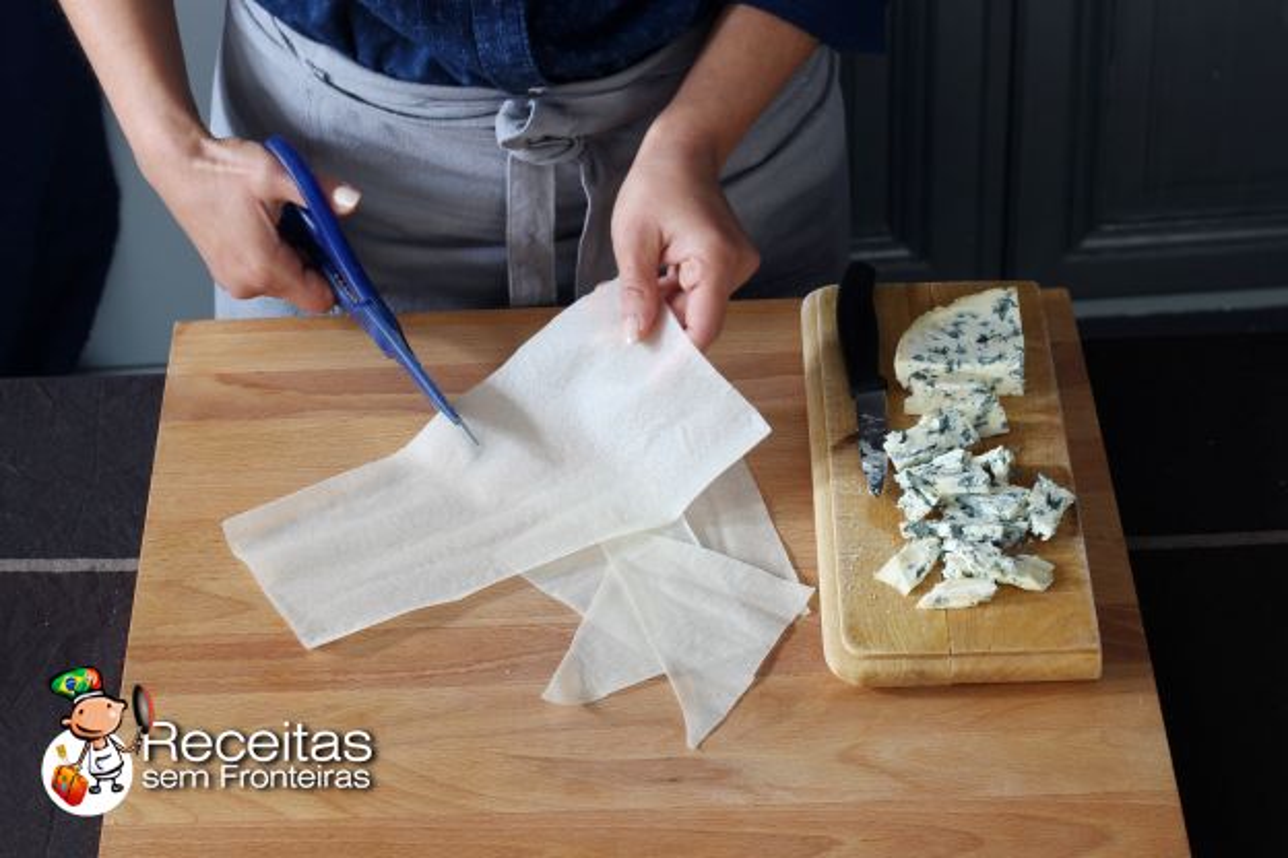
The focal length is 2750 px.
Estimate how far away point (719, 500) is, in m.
1.501
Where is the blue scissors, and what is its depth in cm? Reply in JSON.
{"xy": [347, 275], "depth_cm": 151.1}
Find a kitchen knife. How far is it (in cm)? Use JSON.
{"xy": [863, 368], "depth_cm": 152.1}
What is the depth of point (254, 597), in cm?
145.8
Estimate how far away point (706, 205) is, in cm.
154.2
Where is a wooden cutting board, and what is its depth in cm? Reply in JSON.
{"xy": [872, 522], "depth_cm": 144.7}
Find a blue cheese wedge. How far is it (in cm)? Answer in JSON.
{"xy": [967, 343], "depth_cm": 152.8}
